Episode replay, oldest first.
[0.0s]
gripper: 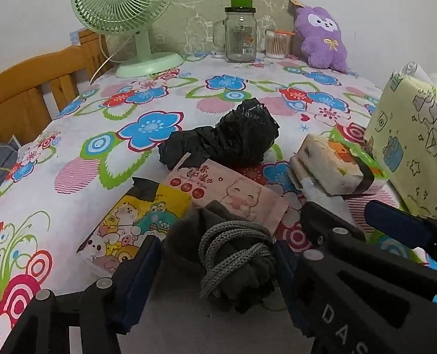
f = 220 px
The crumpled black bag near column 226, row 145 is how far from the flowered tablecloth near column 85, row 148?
Approximately 17 centimeters
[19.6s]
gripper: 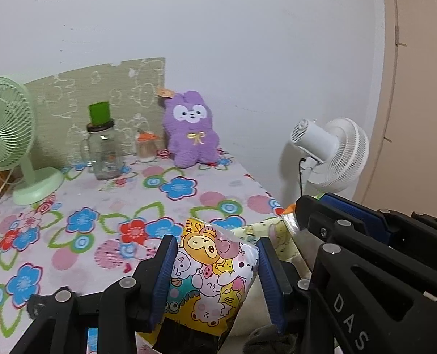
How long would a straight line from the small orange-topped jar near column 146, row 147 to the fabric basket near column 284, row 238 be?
Approximately 45 centimeters
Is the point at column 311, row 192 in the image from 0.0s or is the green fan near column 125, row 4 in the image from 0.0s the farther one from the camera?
The green fan near column 125, row 4 in the image from 0.0s
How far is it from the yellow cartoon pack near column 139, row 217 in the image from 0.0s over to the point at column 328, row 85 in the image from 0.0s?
Approximately 42 centimeters
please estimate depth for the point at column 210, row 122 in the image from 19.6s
Approximately 60 centimeters
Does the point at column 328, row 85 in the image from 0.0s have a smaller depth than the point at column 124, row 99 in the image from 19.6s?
Yes
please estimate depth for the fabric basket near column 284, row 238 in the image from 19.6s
Approximately 26 centimeters
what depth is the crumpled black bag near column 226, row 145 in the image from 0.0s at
Approximately 19 centimeters
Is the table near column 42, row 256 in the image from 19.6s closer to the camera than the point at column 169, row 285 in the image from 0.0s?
No
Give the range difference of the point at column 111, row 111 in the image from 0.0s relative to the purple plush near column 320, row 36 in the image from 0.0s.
Approximately -14 centimeters
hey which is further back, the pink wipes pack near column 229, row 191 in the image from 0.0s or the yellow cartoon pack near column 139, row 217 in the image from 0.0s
The pink wipes pack
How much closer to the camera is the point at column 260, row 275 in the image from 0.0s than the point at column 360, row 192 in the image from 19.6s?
105 centimeters
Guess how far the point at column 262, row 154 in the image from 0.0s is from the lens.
Approximately 19 centimeters
